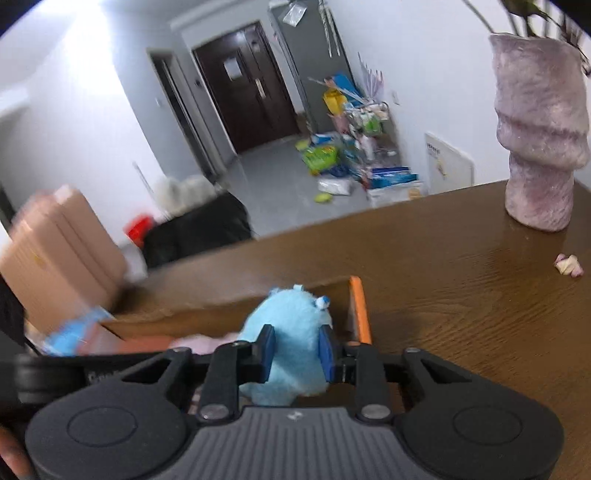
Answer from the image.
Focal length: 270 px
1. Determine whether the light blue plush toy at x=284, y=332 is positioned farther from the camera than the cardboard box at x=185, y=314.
No
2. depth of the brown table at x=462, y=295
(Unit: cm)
I'd say 22.8 cm.
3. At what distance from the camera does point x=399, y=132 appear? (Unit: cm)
Somewhere near 145.3 cm.
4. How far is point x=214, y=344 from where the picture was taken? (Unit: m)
Around 0.232 m.
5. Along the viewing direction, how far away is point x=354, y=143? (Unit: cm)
About 187.6 cm.
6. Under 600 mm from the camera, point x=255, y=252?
Yes
